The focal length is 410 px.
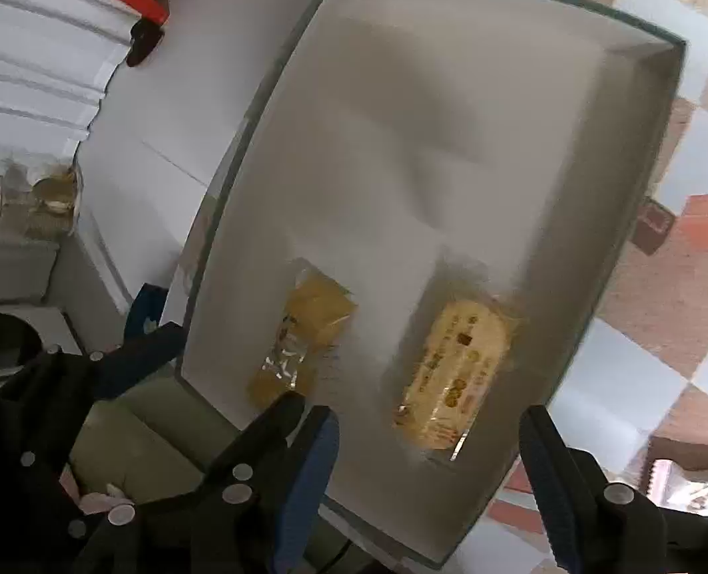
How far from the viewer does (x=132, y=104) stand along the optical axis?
1357 millimetres

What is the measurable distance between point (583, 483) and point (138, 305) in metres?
1.329

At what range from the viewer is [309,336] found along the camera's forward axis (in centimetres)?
21.9

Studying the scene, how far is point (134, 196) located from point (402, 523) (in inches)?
56.95

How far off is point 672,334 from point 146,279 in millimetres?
1388

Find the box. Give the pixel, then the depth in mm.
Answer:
(391, 153), 208 mm

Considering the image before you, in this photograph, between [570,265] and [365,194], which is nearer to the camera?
[570,265]

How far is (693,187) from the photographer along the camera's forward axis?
13.6 centimetres

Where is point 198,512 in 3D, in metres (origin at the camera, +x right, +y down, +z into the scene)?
(-0.033, 0.043, 0.068)

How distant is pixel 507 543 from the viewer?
7.02 inches

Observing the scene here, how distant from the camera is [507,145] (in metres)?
0.179

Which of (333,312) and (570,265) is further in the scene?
(333,312)

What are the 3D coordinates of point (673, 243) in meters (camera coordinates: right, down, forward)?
(0.141, -0.022, 0.143)

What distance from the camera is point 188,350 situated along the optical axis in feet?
0.837

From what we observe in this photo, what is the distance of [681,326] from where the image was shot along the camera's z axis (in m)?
0.141

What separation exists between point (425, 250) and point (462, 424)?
3.39 inches

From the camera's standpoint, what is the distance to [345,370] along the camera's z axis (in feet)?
0.725

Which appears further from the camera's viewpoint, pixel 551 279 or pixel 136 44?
pixel 136 44
